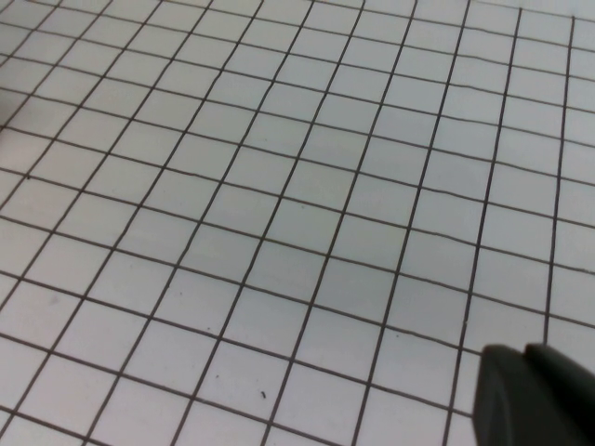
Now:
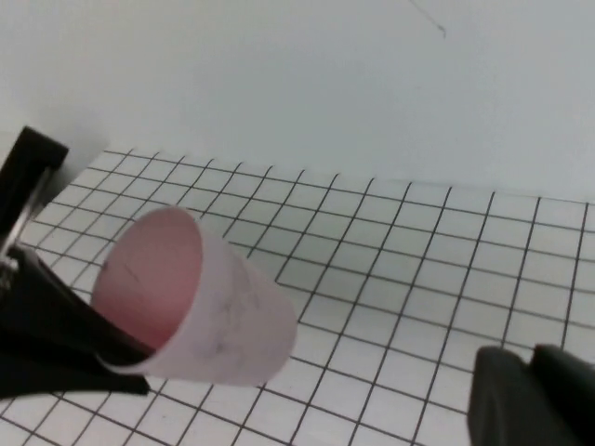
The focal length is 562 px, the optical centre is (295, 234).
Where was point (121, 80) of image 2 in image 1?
out of view
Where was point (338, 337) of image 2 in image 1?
[184, 138]
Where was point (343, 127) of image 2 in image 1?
out of view
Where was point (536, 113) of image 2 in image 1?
out of view
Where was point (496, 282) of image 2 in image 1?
[369, 79]
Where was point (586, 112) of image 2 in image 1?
out of view
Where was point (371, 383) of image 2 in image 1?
[221, 185]
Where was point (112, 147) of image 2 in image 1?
out of view
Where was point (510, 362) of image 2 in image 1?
on the gripper
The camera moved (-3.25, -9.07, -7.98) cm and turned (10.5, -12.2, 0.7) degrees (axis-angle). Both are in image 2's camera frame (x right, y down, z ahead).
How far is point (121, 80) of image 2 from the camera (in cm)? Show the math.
Match in image 1: out of view, so can't triangulate
Depth by eye: about 71.8 cm
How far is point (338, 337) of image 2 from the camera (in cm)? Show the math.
Match in image 1: (184, 138)
Lens distortion: small
Without the rotation = (184, 138) rotated by (-10.5, 12.2, -0.7) degrees = (306, 244)
Parallax in y = 244 - 337 = -93 px
Pixels from centre = 244 - 234 = 10 px
Depth = (focal length * move down - pixels from centre * move ahead) / parallax = (562 * (-9.07) - 10 * (-7.98)) / (-93) = (-5097.34 - (-79.8)) / (-93) = -5017.54 / (-93) = 54.0 cm
